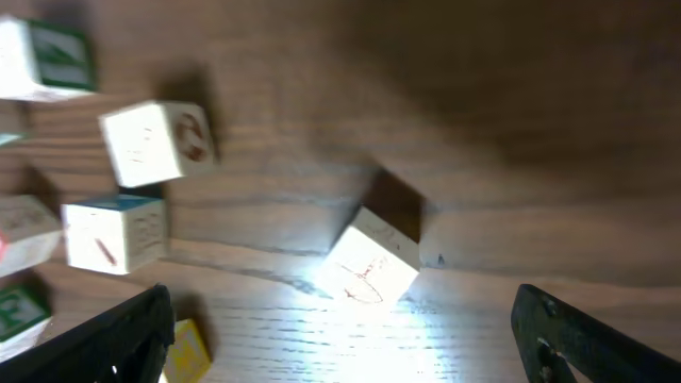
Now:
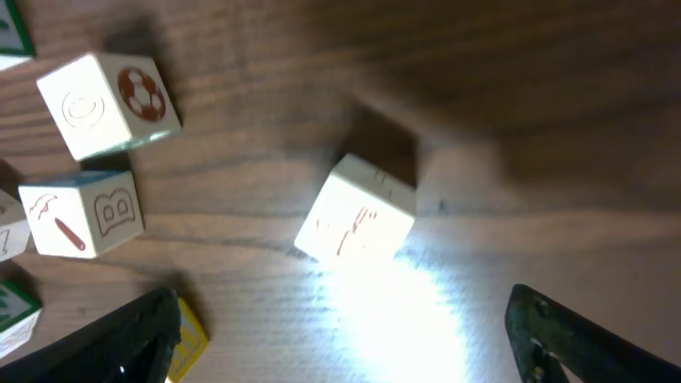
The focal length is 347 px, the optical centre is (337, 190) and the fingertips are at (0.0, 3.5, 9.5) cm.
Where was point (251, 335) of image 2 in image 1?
[252, 361]
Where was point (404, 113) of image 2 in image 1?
[415, 177]
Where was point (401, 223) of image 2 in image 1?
[406, 274]
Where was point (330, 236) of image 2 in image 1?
[343, 278]
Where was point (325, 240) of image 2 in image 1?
[338, 282]
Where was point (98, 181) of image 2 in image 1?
[138, 206]
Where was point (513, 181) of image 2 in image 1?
[505, 245]
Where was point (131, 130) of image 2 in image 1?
[180, 169]
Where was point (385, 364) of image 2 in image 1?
out of view
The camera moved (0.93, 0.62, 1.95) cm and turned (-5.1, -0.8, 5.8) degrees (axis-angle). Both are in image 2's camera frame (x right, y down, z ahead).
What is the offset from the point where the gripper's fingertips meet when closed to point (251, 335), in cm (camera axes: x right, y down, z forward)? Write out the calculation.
In image 1: (252, 361)
Lens distortion: small
Without the rotation = (252, 361) rotated by (5.1, 0.8, -5.8) degrees = (276, 331)
Parallax in x = 276 − 251 = 25 px
Pixels from centre = 276 − 337 = -61 px
Depth = (focal length × move right − pixels from centre × move ahead) / parallax = (347 × 0.93 − (-61) × 1.95) / 25 = (322.71 − (-118.95)) / 25 = 441.66 / 25 = 17.7 cm
Right of the camera = (x − centre x) × depth / focal length = (251 − 337) × 17.7 / 347 = -4.4 cm
Down from the camera = (y − centre y) × depth / focal length = (335 − 190) × 17.7 / 347 = 7.4 cm
Offset = (right, down, depth) − fingertips = (-4.4, 7.4, 17.7) − (0.0, 3.5, 9.5) = (-4.4, 3.9, 8.2) cm
Would the fingertips close on that exact spot? no
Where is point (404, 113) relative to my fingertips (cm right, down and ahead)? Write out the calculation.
In image 1: (415, 177)
Lens distortion: small
Without the rotation = (415, 177) rotated by (5.1, 0.8, -5.8) degrees = (417, 138)
Parallax in y = 138 − 113 = 25 px
Pixels from centre = 138 − 190 = -52 px
Depth = (focal length × move down − pixels from centre × move ahead) / parallax = (347 × 0.62 − (-52) × 1.95) / 25 = (215.14 − (-101.4)) / 25 = 316.54 / 25 = 12.7 cm
Right of the camera = (x − centre x) × depth / focal length = (404 − 337) × 12.7 / 347 = 2.5 cm
Down from the camera = (y − centre y) × depth / focal length = (113 − 190) × 12.7 / 347 = -2.8 cm
Offset = (right, down, depth) − fingertips = (2.5, -2.8, 12.7) − (0.0, 3.5, 9.5) = (2.5, -6.3, 3.2) cm
Would the fingertips close on that exact spot? no
